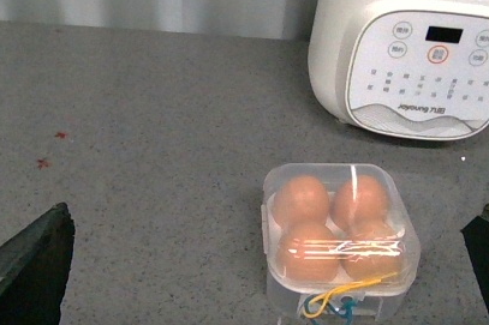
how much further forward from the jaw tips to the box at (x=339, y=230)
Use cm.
17.9 cm
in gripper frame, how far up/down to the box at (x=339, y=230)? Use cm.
down 16.9 cm
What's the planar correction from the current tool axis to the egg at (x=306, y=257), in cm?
right 4.2 cm, down 15.9 cm
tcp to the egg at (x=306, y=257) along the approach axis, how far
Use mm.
144 mm
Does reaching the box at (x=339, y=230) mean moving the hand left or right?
right
